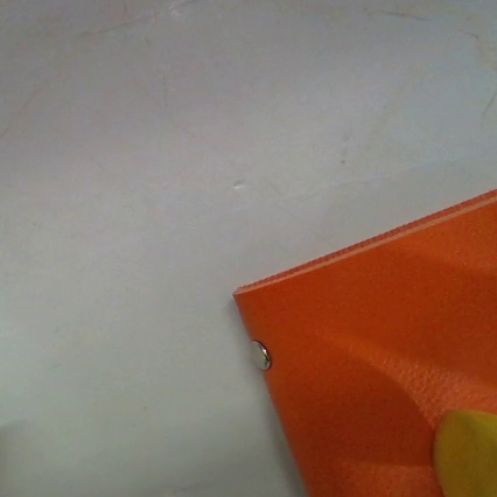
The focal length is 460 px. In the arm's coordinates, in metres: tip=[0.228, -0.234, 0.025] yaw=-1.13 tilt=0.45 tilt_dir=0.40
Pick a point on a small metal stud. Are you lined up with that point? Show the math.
Small metal stud: pixel (261, 356)
Going straight down, the gripper lands at: (203, 418)
Offset right in the picture ≈ 0.012 m
Offset up in the picture ≈ 0.016 m
Picture right, in the arm's axes = (cos(yaw), sin(yaw)) = (cos(-1.13), sin(-1.13)) = (0.427, -0.904)
Picture up, in the arm's axes = (-sin(yaw), cos(yaw)) = (0.904, 0.427)
Move = offset right * picture right + offset up * picture up = 0.012 * (0.427, -0.904) + 0.016 * (0.904, 0.427) = (0.020, -0.004) m
New position = tip + move = (0.228, -0.234) + (0.020, -0.004) = (0.248, -0.238) m
Length of the move = sqrt(0.020^2 + (-0.004)^2) = 0.02040 m
Lined up (within 0.02 m)? 0.02040 >= 0.02, so no
